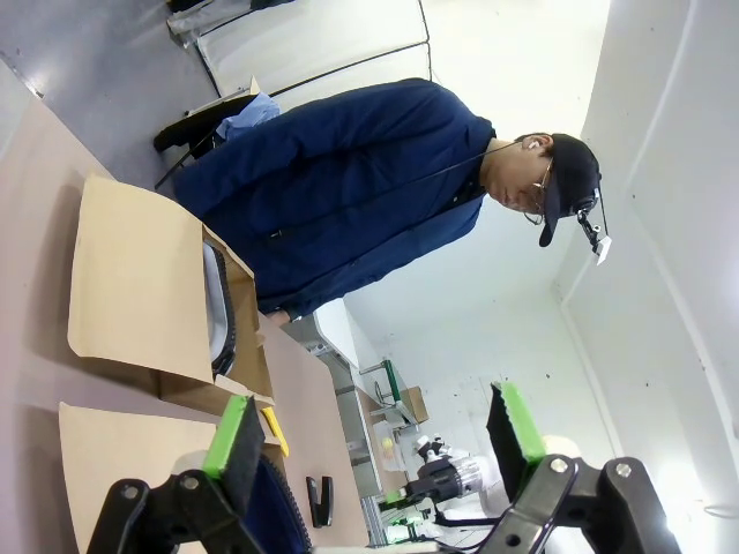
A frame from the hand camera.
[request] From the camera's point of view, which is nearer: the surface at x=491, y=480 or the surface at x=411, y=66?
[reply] the surface at x=491, y=480
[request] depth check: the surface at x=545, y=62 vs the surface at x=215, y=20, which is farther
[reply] the surface at x=545, y=62
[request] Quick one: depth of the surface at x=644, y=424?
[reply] 2.43 metres
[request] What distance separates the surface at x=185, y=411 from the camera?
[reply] 0.52 metres
